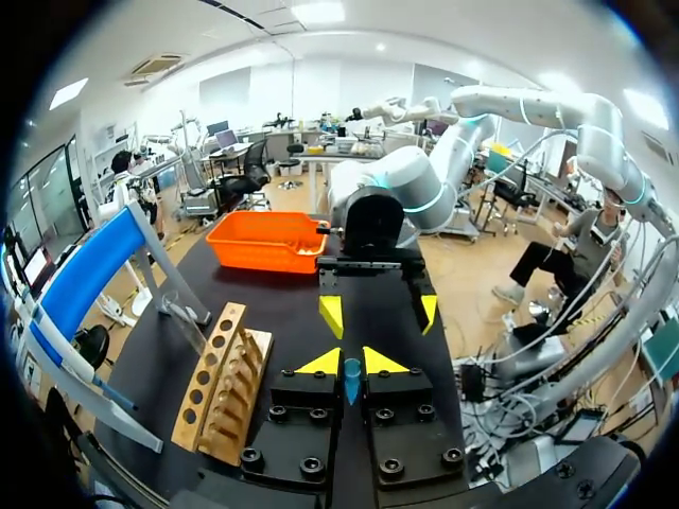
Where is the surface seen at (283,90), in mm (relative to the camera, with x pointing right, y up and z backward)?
(-1464, 3866, -3701)

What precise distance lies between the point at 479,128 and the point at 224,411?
0.747 m

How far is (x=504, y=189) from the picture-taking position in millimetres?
2212

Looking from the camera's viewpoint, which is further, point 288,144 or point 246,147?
point 288,144

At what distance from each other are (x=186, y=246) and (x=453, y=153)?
2.391 metres

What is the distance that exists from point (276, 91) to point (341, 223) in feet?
17.575

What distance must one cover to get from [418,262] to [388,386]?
219 millimetres

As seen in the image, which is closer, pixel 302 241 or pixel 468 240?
pixel 302 241

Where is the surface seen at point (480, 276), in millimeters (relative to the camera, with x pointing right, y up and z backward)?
(1125, -93, -1723)

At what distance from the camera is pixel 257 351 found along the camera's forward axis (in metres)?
0.321

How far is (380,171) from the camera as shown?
381 millimetres

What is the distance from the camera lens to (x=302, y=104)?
3.918 meters

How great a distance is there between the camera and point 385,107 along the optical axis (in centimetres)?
133.2

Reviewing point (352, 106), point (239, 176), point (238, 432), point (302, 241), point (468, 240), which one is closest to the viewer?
point (238, 432)

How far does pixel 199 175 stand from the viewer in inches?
87.16

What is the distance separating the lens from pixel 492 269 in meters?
1.800

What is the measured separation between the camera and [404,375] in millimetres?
83

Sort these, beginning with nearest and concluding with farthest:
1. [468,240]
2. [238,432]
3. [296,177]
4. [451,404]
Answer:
[238,432]
[451,404]
[468,240]
[296,177]

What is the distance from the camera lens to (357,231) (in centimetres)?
26.6

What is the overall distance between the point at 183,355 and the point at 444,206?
589 millimetres

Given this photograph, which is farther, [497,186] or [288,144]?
[288,144]

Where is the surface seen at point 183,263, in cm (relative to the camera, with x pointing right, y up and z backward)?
(-47.7, 0.6, -51.5)

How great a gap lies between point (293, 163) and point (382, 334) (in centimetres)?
303.5
